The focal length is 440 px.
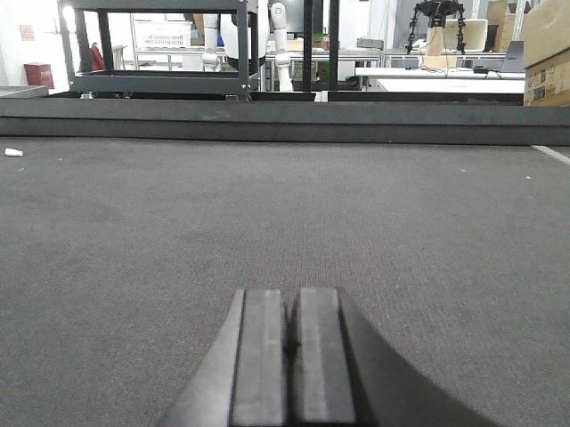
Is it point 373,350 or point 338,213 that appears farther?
point 338,213

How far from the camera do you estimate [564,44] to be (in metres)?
0.86

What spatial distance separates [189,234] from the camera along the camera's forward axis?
1.647 feet

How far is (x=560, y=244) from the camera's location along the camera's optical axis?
1.572 feet

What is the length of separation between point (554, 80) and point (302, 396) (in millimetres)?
1031

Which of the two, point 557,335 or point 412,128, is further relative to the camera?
point 412,128

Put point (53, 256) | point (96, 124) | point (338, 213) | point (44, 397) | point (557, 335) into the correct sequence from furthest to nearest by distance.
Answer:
point (96, 124), point (338, 213), point (53, 256), point (557, 335), point (44, 397)

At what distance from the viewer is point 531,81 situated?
3.323ft

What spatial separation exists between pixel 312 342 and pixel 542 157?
2.786 ft

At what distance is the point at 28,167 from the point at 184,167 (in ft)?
0.84

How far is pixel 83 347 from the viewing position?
1.058ft

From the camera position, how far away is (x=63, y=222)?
53.2 cm

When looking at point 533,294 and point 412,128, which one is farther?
point 412,128

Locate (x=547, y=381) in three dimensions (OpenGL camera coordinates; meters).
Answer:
(0.172, -0.120, -0.290)

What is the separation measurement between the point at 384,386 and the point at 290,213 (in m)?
0.48

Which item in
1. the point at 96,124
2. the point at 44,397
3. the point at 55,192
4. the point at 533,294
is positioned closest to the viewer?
the point at 44,397

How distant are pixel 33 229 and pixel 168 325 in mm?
268

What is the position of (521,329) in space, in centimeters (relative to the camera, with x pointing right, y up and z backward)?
(18.3, -10.1, -34.2)

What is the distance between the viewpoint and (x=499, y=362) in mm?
308

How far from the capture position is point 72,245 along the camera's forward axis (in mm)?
475

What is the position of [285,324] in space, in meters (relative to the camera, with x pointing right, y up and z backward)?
(0.000, -0.028, -0.097)

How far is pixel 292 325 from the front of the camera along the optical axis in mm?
98

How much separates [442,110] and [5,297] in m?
0.79
